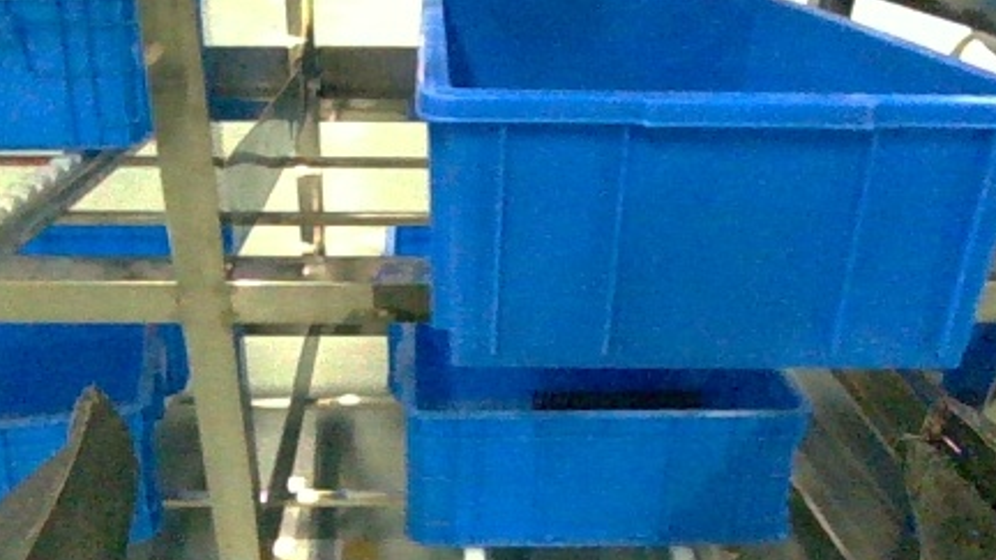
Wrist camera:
Tell me the sideways offset of the blue crate at (688, 114) relative to the end effector.
(1) 11.9 cm left (2) 11.9 cm right

2

So how far away from us is the blue crate at (688, 114) in this picture?
(1) 106.8 cm (2) 48.6 cm (3) 10.0 cm (4) 22.1 cm

2

